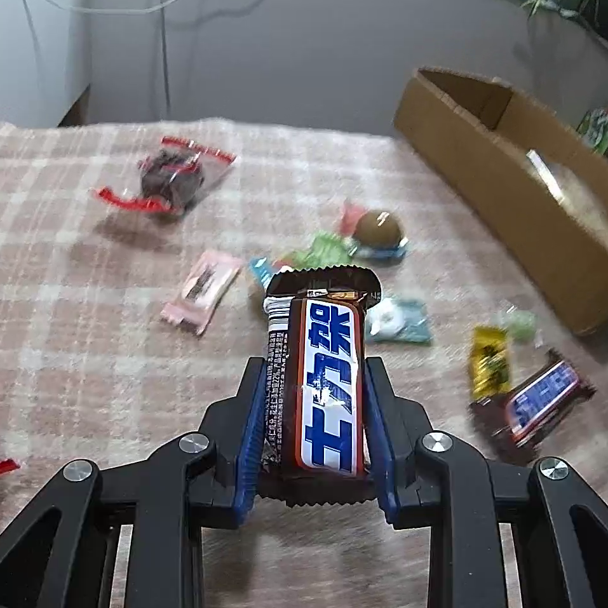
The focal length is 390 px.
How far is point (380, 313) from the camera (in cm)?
19.1
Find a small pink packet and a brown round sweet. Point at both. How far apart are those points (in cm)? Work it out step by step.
Small pink packet: pixel (215, 271), depth ≈ 18.8 cm
Brown round sweet: pixel (377, 228), depth ≈ 21.9 cm
Gap across the image ≈ 8.8 cm
Depth gap = 21.9 - 18.8 = 3.1 cm
Straight-line distance = sqrt(gap across the image^2 + depth gap^2) = sqrt(8.8^2 + 3.1^2) = 9.3 cm
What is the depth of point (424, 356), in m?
0.18
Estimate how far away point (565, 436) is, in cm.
16.3
